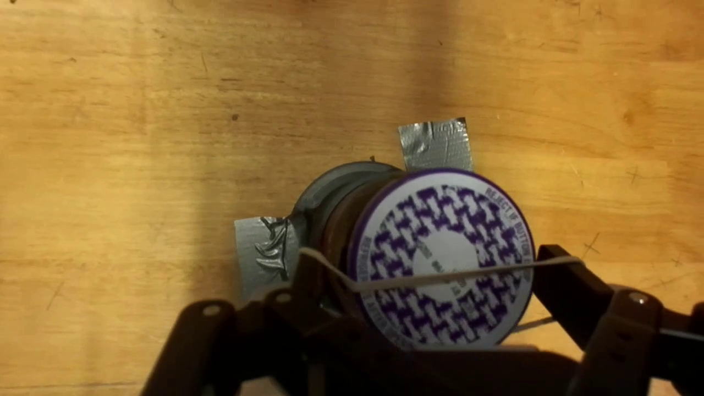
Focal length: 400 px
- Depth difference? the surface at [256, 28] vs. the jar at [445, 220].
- Approximately 0.135 meters
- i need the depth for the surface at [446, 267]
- Approximately 0.121 meters
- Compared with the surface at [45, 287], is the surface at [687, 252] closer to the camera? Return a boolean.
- False
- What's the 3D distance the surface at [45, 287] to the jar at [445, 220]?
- Approximately 0.237 meters
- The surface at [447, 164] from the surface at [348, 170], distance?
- Approximately 0.068 meters
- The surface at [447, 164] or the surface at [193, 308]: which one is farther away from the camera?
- The surface at [447, 164]
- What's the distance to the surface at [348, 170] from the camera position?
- Approximately 0.258 meters
